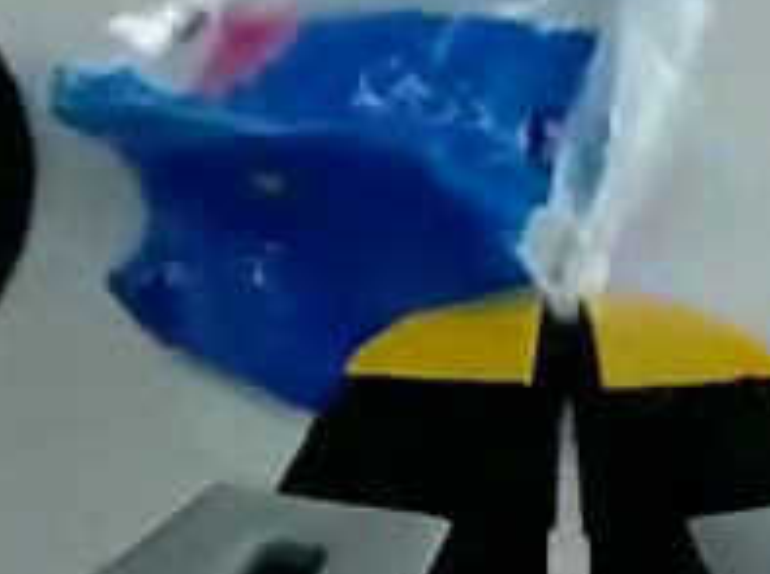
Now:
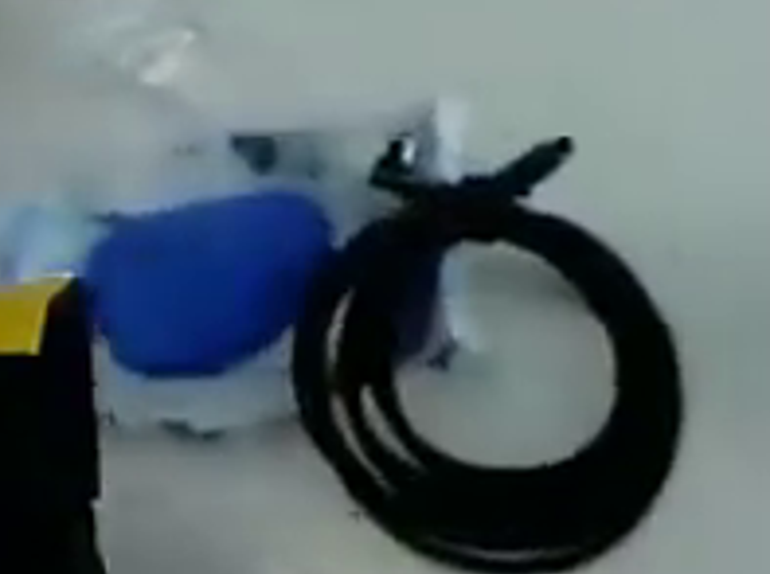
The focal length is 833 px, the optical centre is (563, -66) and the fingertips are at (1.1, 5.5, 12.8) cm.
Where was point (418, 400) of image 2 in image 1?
out of view
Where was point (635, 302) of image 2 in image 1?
[3, 85]
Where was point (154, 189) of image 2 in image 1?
out of view
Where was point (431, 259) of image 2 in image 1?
out of view
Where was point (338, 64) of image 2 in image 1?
out of view
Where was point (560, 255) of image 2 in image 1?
out of view
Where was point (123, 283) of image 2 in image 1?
out of view
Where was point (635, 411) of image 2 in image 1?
out of view
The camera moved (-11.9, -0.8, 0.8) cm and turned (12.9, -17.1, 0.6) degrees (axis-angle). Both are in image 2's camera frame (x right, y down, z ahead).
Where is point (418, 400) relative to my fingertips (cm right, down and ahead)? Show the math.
Same point in image 1: out of view, so can't triangulate
Depth: about 21.3 cm
Right of the camera: about -4.2 cm
Down from the camera: about 13.6 cm
Offset = (right, down, depth) - fingertips = (-4.2, 13.6, 21.3) - (1.1, 5.5, 12.8) = (-5.3, 8.1, 8.5) cm
Between the fingers? no
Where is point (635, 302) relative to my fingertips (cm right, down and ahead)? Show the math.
Same point in image 1: (3, 85)
Lens distortion: too large to triangulate
Depth: about 20.6 cm
Right of the camera: about 1.9 cm
Down from the camera: about 9.8 cm
Offset = (right, down, depth) - fingertips = (1.9, 9.8, 20.6) - (1.1, 5.5, 12.8) = (0.8, 4.3, 7.8) cm
Between the fingers? no
